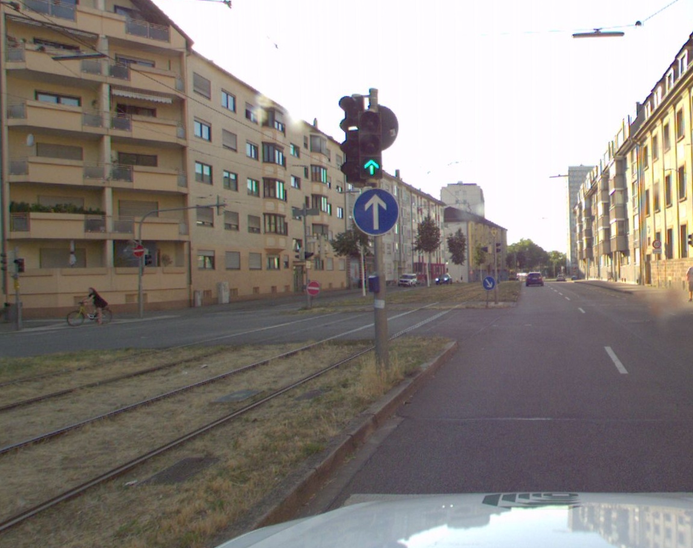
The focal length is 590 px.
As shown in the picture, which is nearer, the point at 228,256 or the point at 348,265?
the point at 228,256

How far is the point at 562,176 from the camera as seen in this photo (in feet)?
131

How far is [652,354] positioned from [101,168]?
3283 cm

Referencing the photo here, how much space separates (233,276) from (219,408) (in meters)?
38.1

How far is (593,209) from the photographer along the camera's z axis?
71924mm

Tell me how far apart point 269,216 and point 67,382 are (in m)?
40.1

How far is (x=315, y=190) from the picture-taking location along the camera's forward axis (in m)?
58.9

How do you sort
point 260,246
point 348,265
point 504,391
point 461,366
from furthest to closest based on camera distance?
point 348,265
point 260,246
point 461,366
point 504,391

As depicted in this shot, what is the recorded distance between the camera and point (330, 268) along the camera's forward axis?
2485 inches

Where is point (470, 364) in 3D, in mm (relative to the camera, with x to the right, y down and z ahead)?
(2036, 1456, 9389)

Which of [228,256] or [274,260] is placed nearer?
[228,256]

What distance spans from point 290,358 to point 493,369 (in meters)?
4.06

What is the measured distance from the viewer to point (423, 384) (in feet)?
26.0

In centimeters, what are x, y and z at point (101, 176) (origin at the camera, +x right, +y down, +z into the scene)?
(-1211, -506, 3627)

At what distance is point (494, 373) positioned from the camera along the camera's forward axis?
848 cm

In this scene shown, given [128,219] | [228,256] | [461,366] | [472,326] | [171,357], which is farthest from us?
[228,256]

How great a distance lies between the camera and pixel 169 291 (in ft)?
126

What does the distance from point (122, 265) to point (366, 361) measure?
28.9 metres

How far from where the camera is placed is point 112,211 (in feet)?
126

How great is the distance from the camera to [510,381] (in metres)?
7.74

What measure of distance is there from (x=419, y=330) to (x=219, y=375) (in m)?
6.23

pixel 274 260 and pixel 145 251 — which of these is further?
pixel 274 260

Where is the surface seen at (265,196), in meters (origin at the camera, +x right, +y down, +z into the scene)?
(-5.62, -5.96, 49.71)
